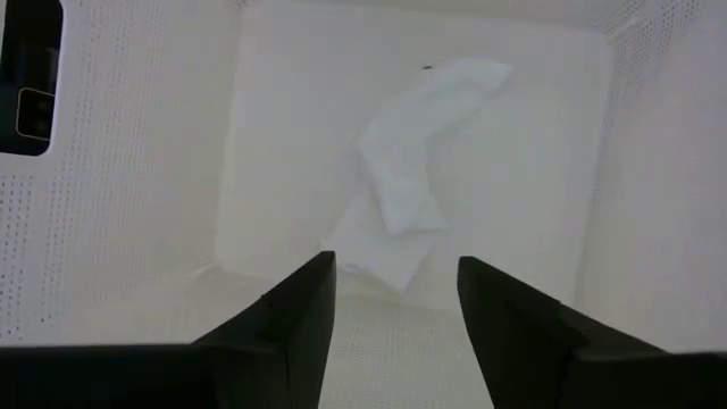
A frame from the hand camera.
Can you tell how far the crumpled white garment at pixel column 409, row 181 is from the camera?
Approx. 339 mm.
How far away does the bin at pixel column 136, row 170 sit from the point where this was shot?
Approx. 251 mm.
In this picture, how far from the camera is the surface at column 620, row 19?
Approx. 283 mm.
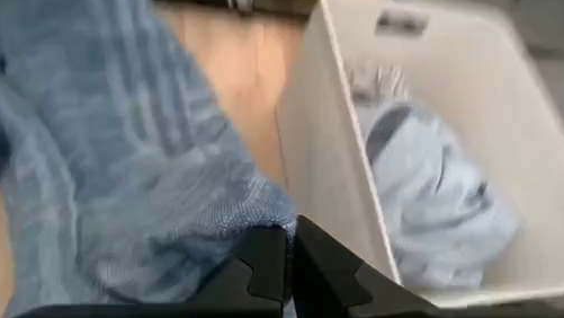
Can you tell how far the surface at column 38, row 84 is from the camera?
Approx. 178 mm.
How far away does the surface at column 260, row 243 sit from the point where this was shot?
Approx. 82 mm.
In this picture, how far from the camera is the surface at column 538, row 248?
Approx. 478 mm.
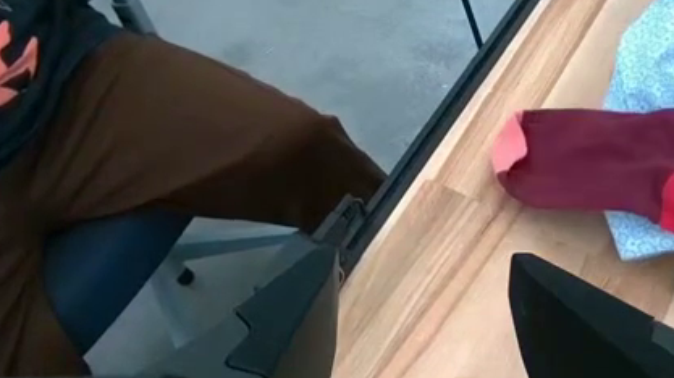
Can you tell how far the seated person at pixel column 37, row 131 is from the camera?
Approx. 662 mm.
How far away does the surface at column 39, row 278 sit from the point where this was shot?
Approx. 667 mm.
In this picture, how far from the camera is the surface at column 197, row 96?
Approx. 690 mm.
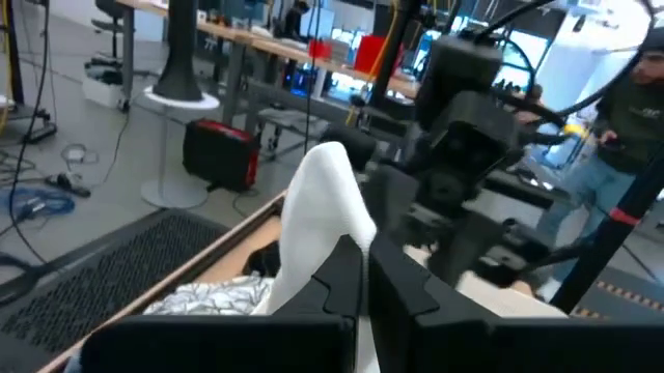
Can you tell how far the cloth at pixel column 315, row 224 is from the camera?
Approx. 111 mm.
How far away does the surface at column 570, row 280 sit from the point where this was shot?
Approx. 732 mm.
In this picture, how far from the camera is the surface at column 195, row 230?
Approx. 1019 mm.
